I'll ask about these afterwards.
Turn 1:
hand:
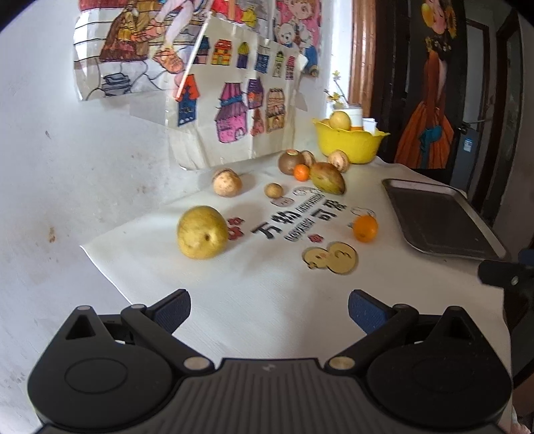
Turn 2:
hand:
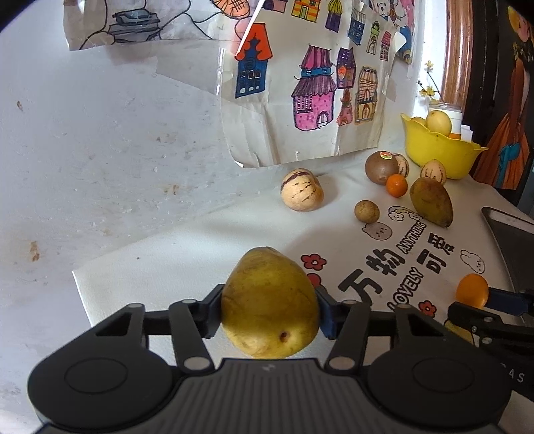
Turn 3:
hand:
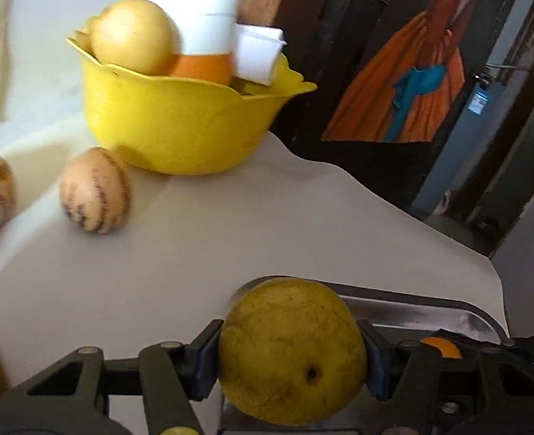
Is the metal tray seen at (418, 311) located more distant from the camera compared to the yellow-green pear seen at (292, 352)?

Yes.

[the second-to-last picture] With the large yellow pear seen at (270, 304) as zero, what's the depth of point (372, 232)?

Approximately 14.5 centimeters.

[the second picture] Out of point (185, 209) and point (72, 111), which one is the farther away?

Point (185, 209).

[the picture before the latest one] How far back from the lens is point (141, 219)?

Approximately 21.0 centimeters.

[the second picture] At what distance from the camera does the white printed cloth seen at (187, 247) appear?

Approximately 20.9 centimeters.

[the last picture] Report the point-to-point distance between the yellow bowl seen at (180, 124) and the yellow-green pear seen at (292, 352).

Approximately 19.4 centimeters.

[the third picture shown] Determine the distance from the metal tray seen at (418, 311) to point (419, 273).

Approximately 8.2 centimeters.

